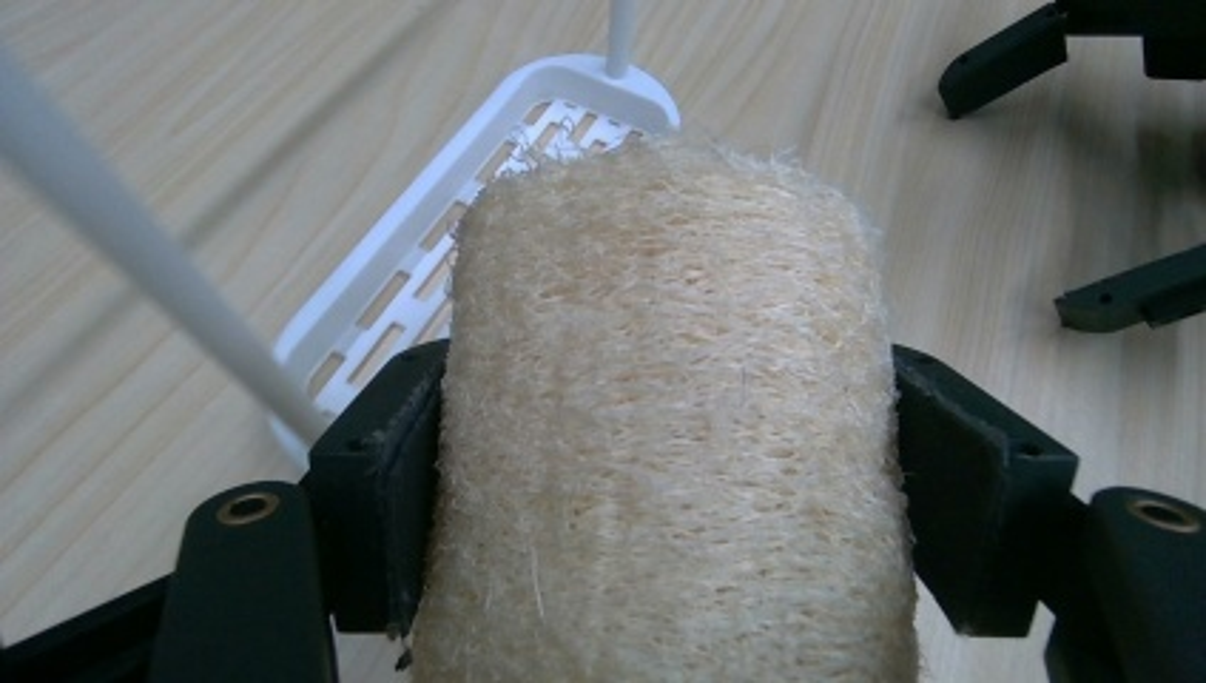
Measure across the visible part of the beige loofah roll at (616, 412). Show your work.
Real span ≈ 5.7 cm
Opposite edges: (445, 412), (891, 412)
Span in pixels = 891 − 445 = 446 px
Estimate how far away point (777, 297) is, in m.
0.072
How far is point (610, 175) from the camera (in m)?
0.076
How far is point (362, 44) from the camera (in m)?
0.243
